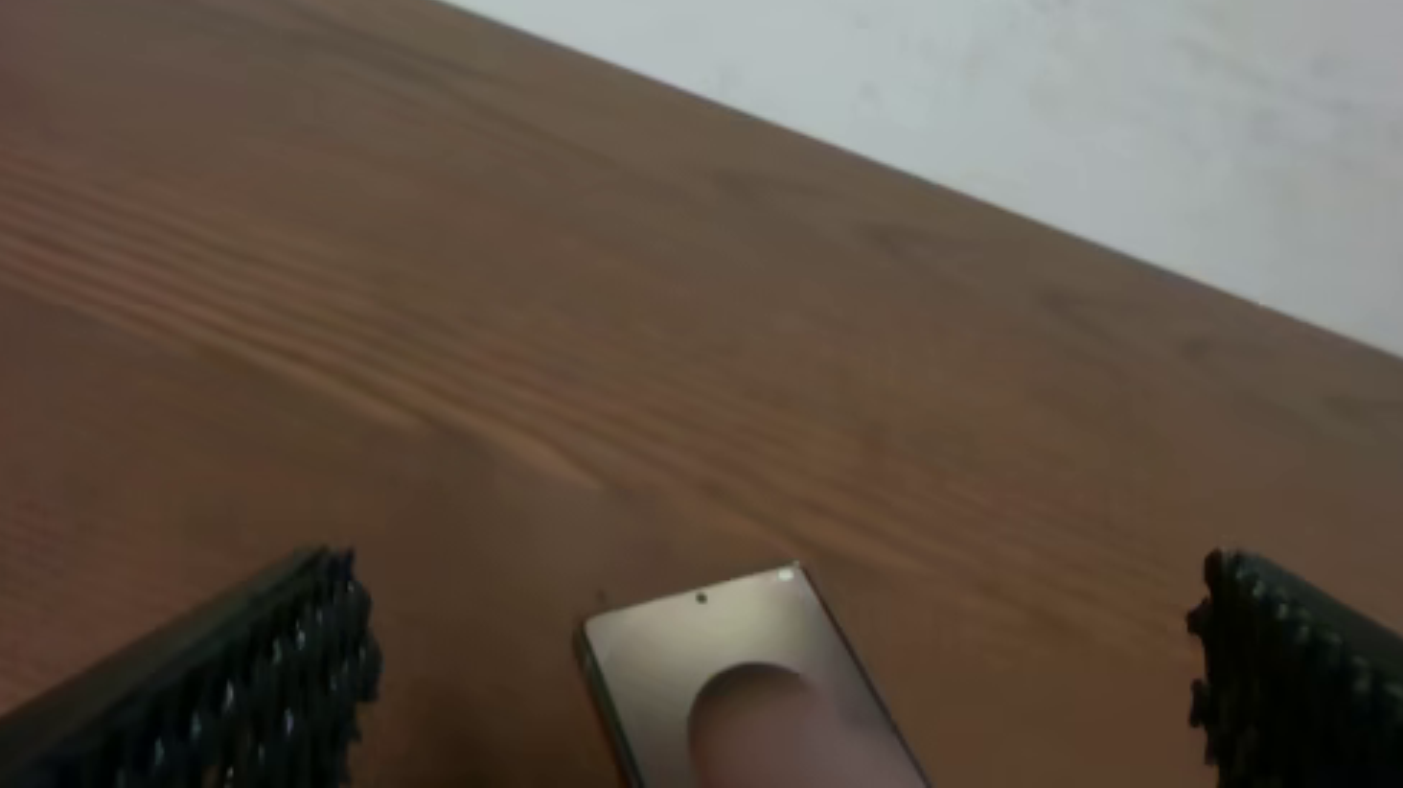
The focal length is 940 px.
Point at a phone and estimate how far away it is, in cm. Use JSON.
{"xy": [731, 688], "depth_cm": 25.7}
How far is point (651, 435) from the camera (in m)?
0.34
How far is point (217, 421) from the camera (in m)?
0.28
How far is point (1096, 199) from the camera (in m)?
0.63
